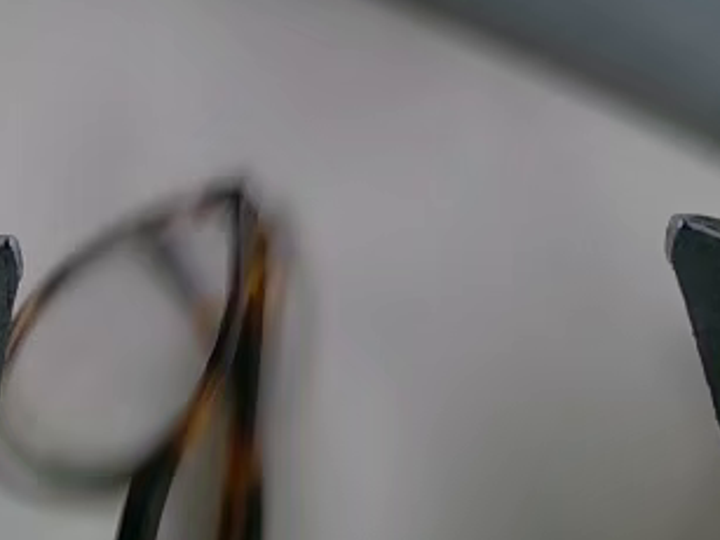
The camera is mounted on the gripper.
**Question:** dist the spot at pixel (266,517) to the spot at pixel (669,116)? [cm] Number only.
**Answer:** 12.4

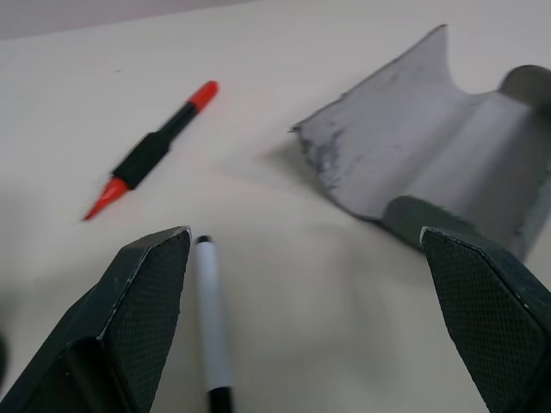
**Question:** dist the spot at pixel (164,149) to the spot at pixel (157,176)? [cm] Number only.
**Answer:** 2.0

